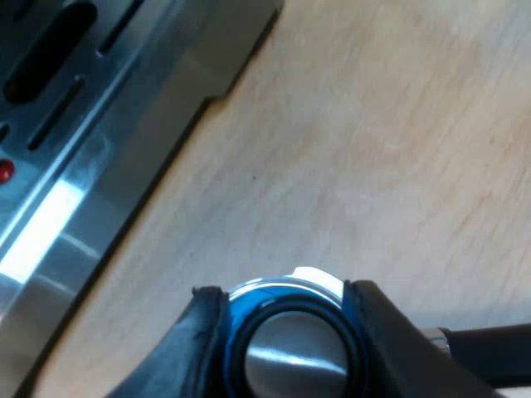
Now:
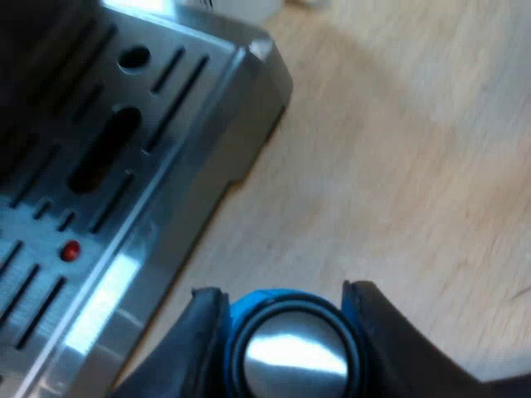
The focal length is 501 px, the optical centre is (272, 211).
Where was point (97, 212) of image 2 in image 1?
[38, 124]
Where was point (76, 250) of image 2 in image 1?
[10, 171]
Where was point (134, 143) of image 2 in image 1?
[86, 42]
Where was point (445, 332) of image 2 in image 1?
[462, 278]
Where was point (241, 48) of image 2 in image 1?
out of view
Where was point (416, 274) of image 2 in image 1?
[428, 210]
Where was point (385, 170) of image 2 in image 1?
[395, 89]
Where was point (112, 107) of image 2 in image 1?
[62, 1]
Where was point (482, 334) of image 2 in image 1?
[507, 280]
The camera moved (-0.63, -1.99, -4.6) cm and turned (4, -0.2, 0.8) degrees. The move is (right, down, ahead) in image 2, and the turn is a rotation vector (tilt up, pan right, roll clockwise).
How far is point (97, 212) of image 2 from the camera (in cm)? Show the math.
In image 1: (38, 124)
Lens distortion: small
Corrected for the turn = (38, 124) rotated by (-4, 0.2, -0.8) degrees = (41, 163)
Parallax in x = 41 − 97 = -56 px
Pixels from centre = 41 − 272 = -231 px
Depth = (focal length × move right − pixels from centre × move ahead) ÷ parallax = (501 × (-0.63) − (-231) × (-4.6)) ÷ (-56) = (-315.63 − 1062.6) ÷ (-56) = -1378.23 ÷ (-56) = 24.6 cm
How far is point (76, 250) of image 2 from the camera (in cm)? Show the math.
In image 1: (10, 171)
Lens distortion: small
Corrected for the turn = (10, 171) rotated by (-4, 0.2, -0.8) degrees = (13, 210)
Parallax in x = 13 − 76 = -63 px
Pixels from centre = 13 − 272 = -259 px
Depth = (focal length × move right − pixels from centre × move ahead) ÷ parallax = (501 × (-0.63) − (-259) × (-4.6)) ÷ (-63) = (-315.63 − 1191.4) ÷ (-63) = -1507.03 ÷ (-63) = 23.9 cm
